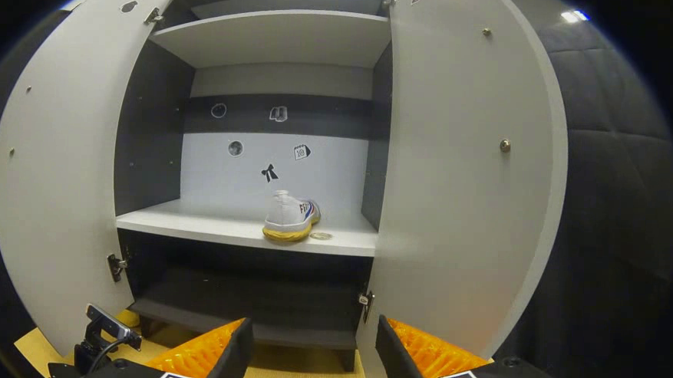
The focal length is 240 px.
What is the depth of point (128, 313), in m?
0.38
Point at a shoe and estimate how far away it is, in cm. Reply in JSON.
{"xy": [291, 215], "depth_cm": 32.5}
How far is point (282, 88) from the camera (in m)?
0.52
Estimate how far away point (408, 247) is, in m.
0.23
